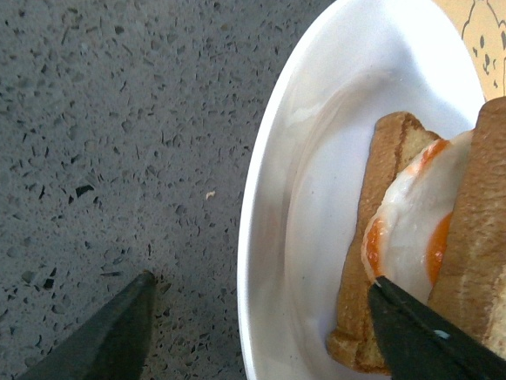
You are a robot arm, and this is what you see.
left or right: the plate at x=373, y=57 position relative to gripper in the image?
right
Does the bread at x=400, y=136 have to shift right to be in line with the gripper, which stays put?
no
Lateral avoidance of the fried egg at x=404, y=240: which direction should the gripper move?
left
